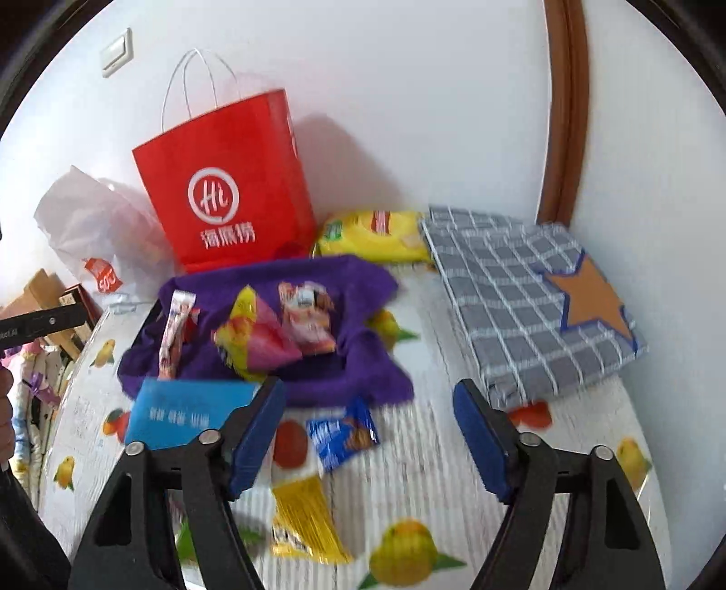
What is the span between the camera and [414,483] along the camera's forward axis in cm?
20.5

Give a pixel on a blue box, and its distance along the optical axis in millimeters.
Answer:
(186,415), 197 millimeters

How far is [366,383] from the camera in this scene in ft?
0.84

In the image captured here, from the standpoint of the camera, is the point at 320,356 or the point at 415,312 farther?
the point at 415,312

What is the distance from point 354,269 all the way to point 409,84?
0.31 m

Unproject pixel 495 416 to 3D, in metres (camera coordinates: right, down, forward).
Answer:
(0.041, 0.035, 0.079)

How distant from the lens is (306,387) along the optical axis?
0.802ft

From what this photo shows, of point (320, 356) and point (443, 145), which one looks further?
point (443, 145)

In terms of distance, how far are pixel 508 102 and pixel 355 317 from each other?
448 mm

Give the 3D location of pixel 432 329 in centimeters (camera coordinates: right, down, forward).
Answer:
(7.5, 2.4, 32.4)

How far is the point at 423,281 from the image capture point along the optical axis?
1.266 ft

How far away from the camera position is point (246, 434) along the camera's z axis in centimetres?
7.1

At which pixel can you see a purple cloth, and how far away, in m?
(363, 282), 0.356 m

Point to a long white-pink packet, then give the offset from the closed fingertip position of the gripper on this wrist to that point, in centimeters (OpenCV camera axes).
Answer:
(175, 331), offset (-25.0, -0.7, 16.7)

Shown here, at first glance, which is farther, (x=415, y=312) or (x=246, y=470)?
(x=415, y=312)

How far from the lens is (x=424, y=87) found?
33.4 cm

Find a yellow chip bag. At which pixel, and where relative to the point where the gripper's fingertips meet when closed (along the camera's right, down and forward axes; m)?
[377,236], offset (0.012, -0.145, 0.281)

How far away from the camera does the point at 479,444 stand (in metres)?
0.08

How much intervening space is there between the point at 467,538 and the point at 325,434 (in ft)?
0.52

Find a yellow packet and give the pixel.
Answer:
(304,518)

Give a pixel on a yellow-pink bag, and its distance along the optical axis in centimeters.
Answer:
[257, 338], 26.2 centimeters

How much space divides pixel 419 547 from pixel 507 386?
0.17m

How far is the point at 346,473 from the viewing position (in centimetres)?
21.7
